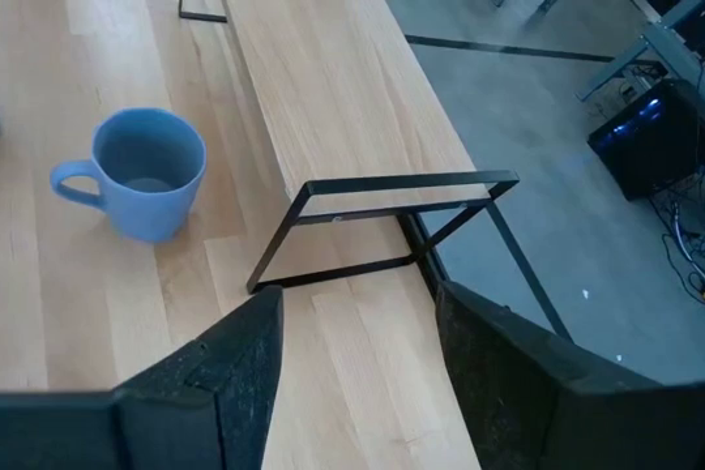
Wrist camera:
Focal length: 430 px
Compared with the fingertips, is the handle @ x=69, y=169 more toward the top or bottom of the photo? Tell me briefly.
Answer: The handle @ x=69, y=169 is nearer the top of the photo than the fingertips.
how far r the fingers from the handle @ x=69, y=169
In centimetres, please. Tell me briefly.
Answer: Looks like 29.9 cm.
